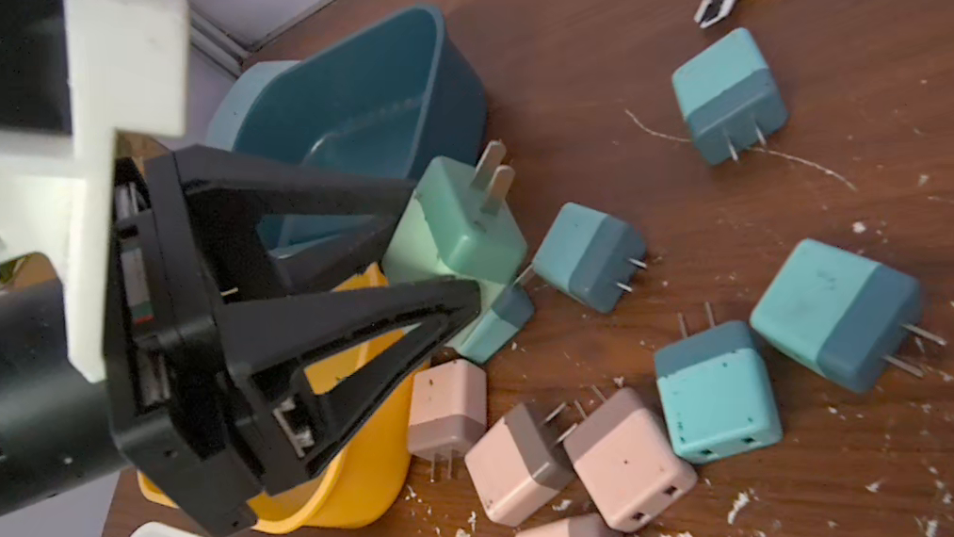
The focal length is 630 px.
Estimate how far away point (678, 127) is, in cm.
35.8
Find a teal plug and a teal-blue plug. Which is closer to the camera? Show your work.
Teal plug: pixel (837, 310), depth ≈ 24.4 cm
Teal-blue plug: pixel (592, 252), depth ≈ 32.9 cm
Comparison: 24.4 < 32.9
Answer: teal plug
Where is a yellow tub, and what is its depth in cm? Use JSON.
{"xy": [354, 491], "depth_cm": 36.0}
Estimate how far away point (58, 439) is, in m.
0.180
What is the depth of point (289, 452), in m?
0.192
